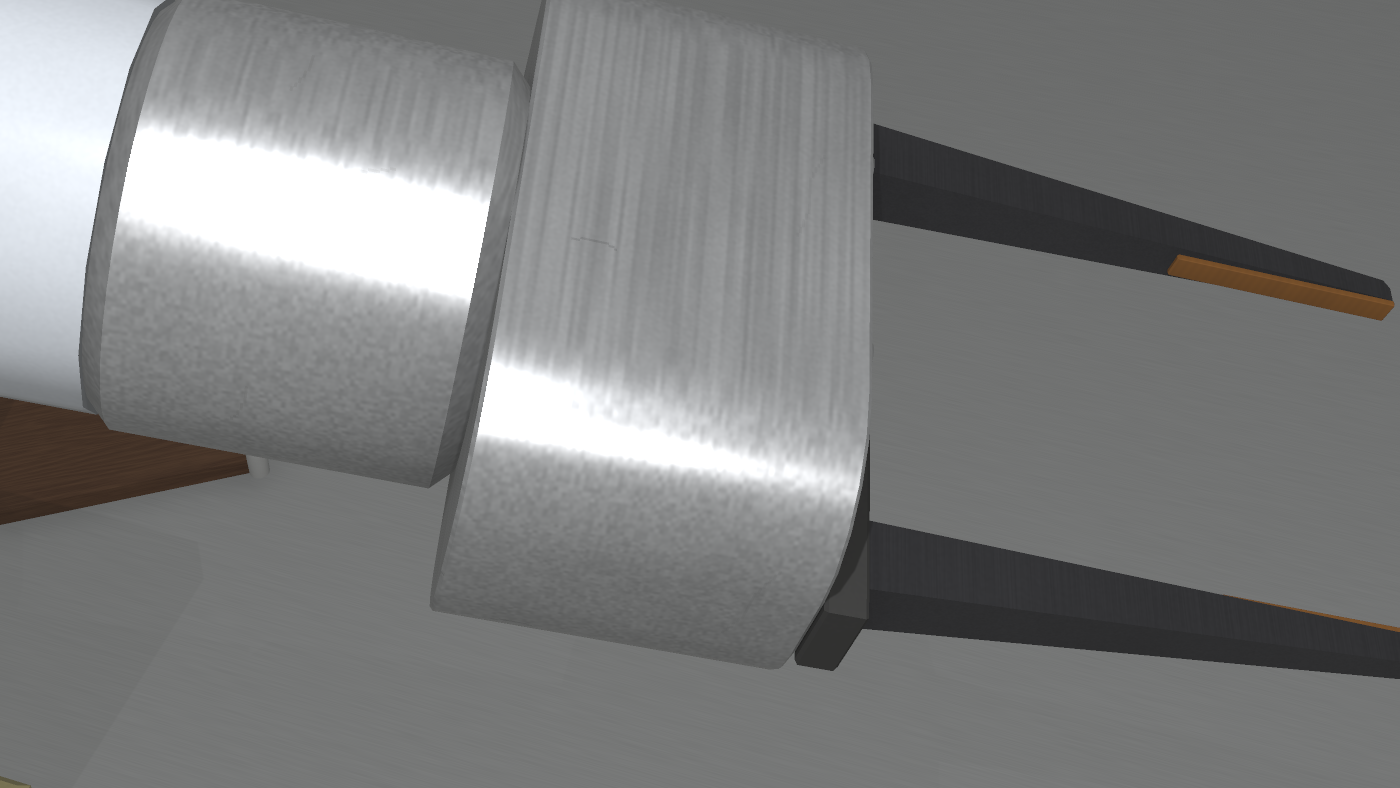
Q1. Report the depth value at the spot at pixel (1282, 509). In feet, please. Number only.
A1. 5.4

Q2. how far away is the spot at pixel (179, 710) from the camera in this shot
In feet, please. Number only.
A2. 4.8

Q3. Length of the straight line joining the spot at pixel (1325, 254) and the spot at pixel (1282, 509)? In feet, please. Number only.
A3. 1.2

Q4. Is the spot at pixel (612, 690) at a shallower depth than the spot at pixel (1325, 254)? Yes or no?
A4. Yes

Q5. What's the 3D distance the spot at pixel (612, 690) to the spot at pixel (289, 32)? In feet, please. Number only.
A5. 4.2

